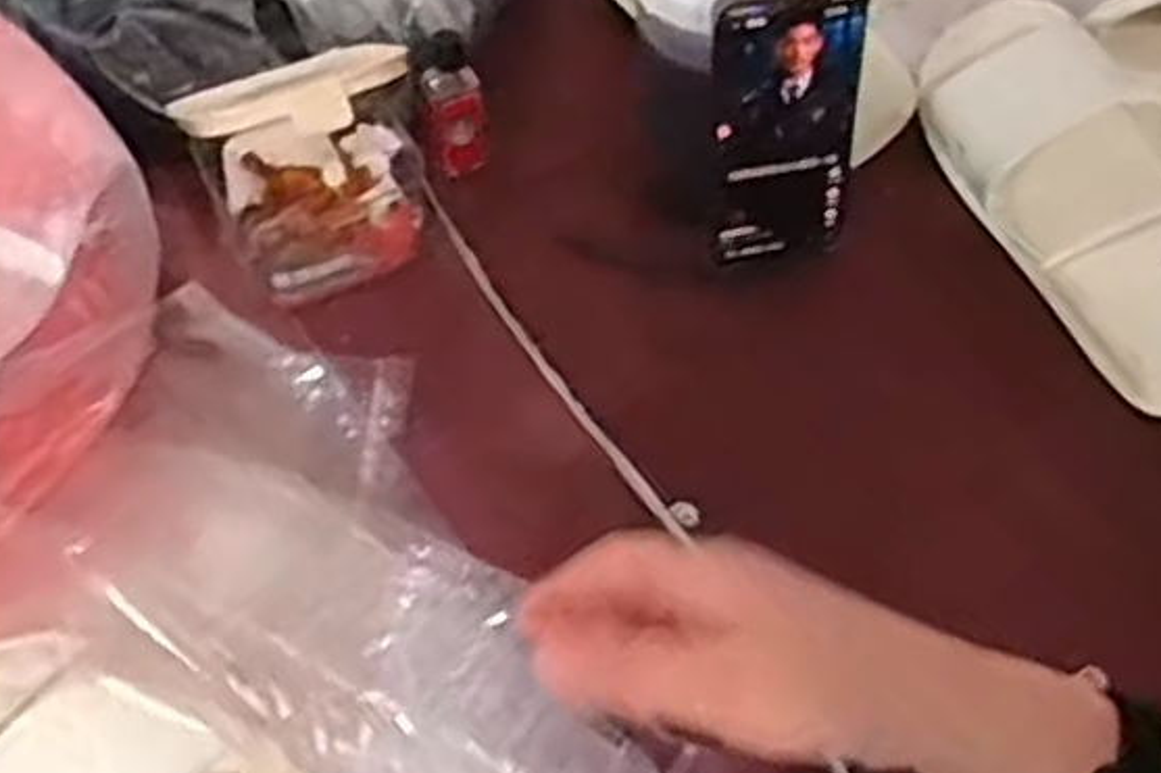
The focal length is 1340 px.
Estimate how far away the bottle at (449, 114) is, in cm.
73.2
